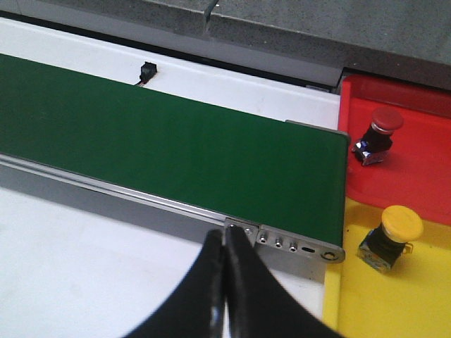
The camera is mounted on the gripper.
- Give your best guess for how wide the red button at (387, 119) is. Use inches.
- Something like 1.4 in.
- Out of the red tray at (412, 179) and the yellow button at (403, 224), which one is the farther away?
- The farther one is the red tray.
